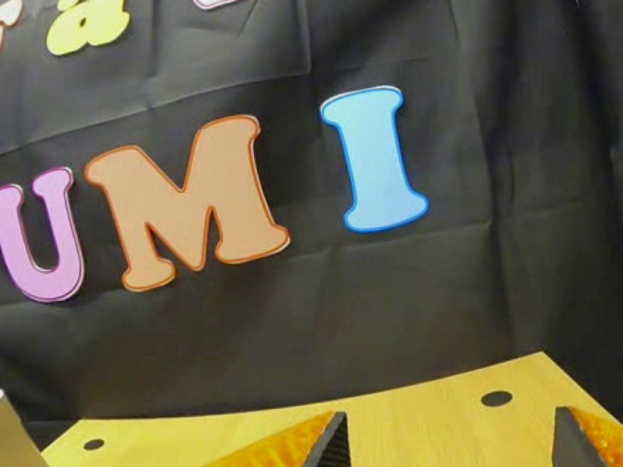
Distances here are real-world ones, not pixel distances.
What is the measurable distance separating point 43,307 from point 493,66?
3.854ft

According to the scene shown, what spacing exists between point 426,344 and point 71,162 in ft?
2.914

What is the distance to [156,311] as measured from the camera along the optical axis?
935 mm

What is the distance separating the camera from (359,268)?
2.935ft

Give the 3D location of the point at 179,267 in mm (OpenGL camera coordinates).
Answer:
(-272, -73, -926)

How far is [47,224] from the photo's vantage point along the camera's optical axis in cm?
95.6

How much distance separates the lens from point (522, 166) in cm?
87.8

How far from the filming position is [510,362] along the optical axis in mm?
848

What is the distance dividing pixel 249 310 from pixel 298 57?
586 mm

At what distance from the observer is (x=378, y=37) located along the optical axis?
3.004 feet

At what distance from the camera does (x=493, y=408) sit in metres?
0.682

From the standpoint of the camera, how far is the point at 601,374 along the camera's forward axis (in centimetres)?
85.8

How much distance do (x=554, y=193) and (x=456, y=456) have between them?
626 mm

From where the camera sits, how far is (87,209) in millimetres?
944

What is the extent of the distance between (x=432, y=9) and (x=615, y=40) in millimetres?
415

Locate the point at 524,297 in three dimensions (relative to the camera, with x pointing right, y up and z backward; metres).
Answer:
(0.428, -0.146, -0.869)

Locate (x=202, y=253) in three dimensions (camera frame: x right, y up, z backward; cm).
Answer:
(-22.0, -4.1, -91.8)

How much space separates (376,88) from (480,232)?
1.280 feet
